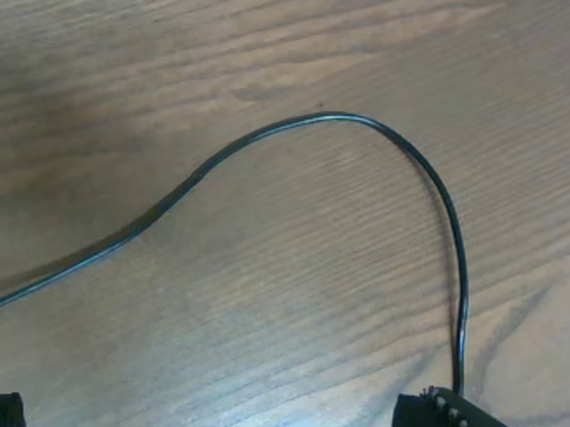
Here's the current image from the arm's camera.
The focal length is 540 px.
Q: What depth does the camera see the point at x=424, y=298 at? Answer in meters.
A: about 0.337 m
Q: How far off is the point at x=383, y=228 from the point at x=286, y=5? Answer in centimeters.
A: about 16.2 cm
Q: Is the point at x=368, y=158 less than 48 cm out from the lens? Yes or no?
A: yes
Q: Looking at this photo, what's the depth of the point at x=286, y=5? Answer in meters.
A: about 0.370 m
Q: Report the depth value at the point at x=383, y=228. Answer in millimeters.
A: about 343 mm
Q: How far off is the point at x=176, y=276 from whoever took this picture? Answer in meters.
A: about 0.306 m
